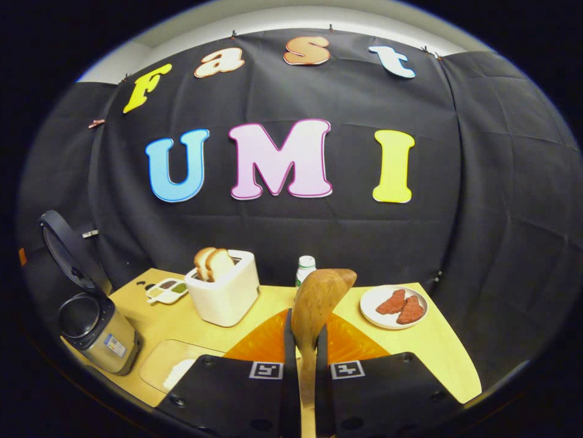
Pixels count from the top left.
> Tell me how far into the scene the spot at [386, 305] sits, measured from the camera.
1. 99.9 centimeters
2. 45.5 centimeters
2
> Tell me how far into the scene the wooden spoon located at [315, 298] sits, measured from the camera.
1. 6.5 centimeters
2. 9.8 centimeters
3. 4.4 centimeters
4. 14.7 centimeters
2
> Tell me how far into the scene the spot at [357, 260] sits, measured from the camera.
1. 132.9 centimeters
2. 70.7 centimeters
2
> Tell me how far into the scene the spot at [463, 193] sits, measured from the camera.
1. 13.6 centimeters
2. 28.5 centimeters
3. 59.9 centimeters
3
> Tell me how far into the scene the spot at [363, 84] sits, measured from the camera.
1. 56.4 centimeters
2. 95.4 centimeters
1
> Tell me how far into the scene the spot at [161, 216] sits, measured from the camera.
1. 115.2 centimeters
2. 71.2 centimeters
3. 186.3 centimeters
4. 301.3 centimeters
2
